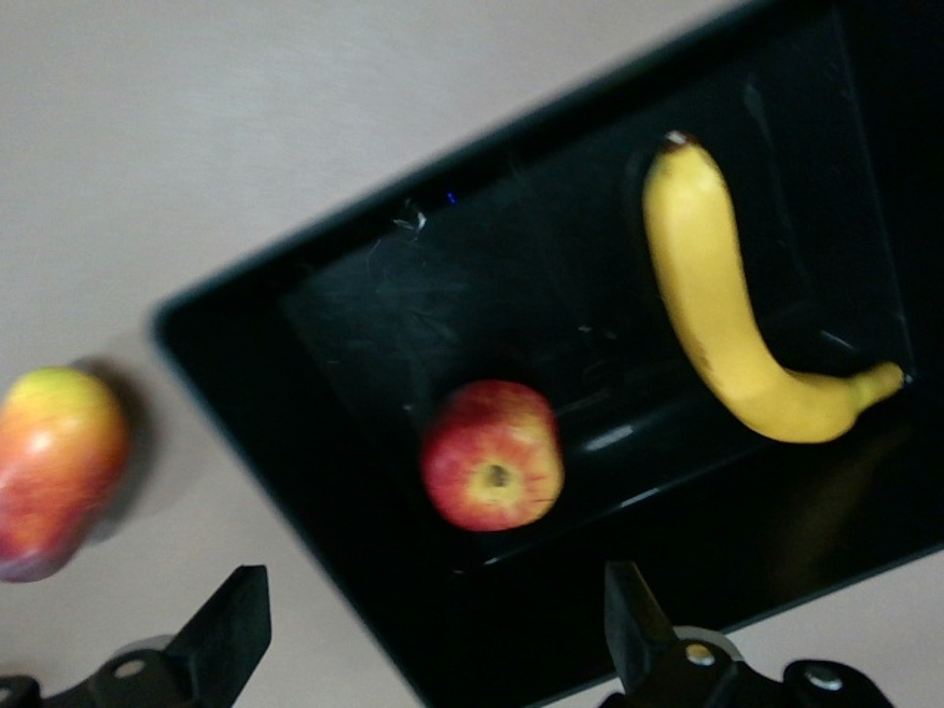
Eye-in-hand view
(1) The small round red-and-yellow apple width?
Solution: 66mm
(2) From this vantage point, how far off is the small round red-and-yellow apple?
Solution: 264mm
